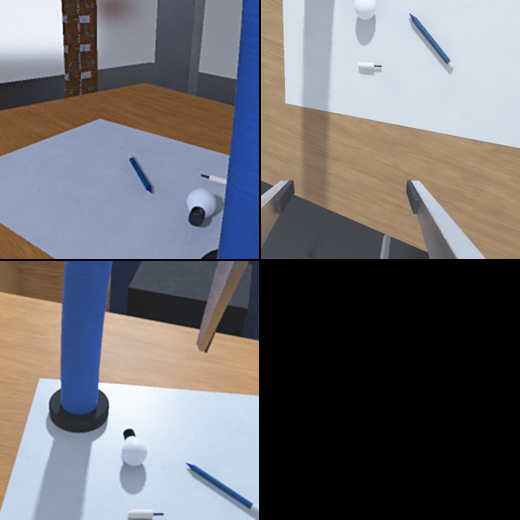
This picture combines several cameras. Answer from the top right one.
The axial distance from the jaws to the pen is 25.3 centimeters.
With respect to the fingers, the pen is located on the right.
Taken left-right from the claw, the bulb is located 0.6 centimeters right.
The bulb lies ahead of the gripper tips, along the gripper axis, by 24.5 centimeters.
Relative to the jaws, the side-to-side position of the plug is 1.2 centimeters right.
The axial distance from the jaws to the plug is 27.6 centimeters.
